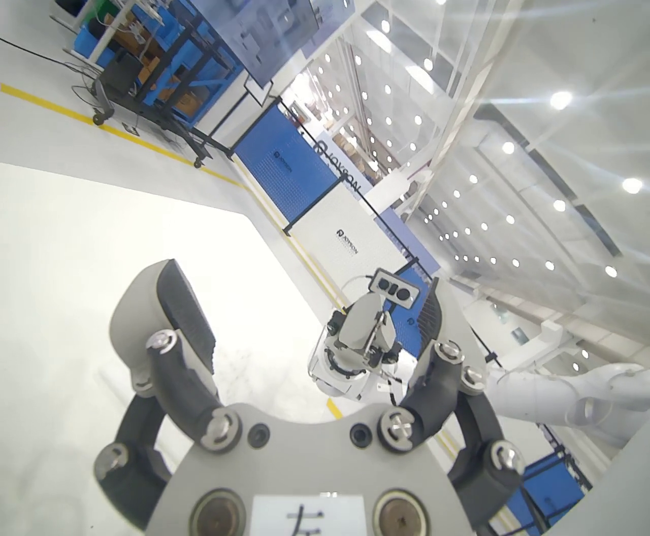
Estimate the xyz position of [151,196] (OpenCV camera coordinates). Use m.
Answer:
(-0.343, -0.151, 0.493)

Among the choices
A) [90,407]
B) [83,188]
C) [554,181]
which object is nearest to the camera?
[90,407]

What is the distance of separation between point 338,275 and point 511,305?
490.8 centimetres

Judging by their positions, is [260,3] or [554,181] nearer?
[260,3]

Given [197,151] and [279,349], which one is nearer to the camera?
[279,349]

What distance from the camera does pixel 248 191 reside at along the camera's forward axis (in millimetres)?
3311

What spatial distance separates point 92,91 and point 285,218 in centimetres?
223.4

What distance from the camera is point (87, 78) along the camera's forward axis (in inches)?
72.87

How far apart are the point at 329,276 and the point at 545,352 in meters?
4.388

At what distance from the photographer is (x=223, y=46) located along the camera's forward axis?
7.007ft

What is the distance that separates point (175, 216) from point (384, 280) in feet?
1.504

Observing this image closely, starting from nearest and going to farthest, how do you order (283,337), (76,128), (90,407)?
(90,407), (283,337), (76,128)

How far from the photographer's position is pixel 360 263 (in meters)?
3.187

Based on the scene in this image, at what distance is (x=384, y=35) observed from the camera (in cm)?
396.8

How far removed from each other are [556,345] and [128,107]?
22.765 feet

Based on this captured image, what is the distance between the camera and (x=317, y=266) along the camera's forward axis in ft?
11.160

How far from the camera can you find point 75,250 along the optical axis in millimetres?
303

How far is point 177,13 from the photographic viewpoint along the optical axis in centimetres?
217.0

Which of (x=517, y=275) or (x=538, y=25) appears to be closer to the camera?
(x=538, y=25)

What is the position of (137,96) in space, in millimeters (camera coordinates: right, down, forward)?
(-1517, -1463, 1936)

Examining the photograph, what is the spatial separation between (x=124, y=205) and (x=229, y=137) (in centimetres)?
345.5

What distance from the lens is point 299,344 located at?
62.1 centimetres

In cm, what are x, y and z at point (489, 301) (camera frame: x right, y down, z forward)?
(432.9, 81.8, 592.1)
